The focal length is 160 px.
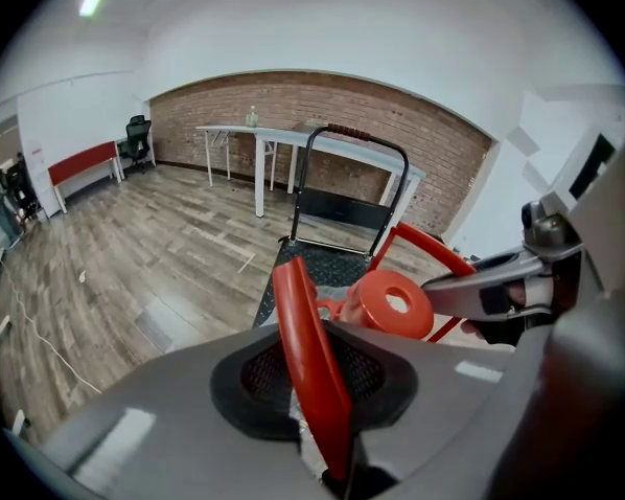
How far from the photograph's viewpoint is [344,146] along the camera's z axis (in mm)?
849

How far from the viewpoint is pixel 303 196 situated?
0.74 m

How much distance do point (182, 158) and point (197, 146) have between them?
0.54 meters

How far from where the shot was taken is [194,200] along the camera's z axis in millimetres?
1417

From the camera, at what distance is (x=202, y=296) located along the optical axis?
73.2cm

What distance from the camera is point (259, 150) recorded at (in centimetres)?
101.6

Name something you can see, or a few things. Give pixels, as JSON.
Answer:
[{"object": "cap", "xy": [392, 302]}]

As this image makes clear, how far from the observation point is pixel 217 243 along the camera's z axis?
41.10 inches

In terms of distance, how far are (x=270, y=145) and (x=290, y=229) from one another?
3.426ft

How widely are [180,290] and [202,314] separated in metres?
0.22

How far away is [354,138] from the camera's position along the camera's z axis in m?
1.39

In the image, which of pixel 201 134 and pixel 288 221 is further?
pixel 201 134

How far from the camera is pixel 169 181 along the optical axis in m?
1.69

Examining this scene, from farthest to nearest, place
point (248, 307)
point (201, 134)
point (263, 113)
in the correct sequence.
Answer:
point (201, 134), point (263, 113), point (248, 307)

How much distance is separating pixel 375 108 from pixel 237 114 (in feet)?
5.44

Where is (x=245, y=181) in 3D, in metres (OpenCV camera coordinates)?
(-0.958, -0.973, 2.006)

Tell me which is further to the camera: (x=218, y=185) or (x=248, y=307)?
(x=218, y=185)

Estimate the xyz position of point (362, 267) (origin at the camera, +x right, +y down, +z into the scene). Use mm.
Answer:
(293, 103, 906)
